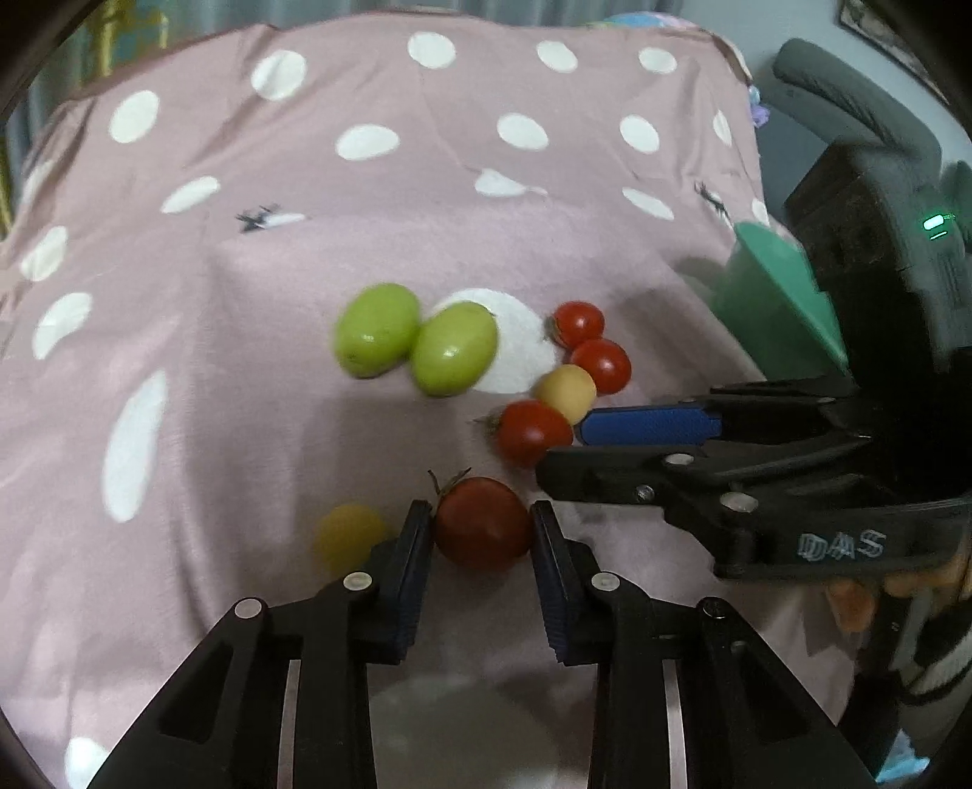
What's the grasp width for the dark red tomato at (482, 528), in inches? 1.1 in
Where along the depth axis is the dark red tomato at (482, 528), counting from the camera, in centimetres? 10.5 cm
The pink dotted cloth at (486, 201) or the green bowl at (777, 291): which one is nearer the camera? the green bowl
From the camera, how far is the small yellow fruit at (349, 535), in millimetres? 116 mm
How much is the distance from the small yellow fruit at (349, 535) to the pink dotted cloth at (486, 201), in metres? 0.223 m
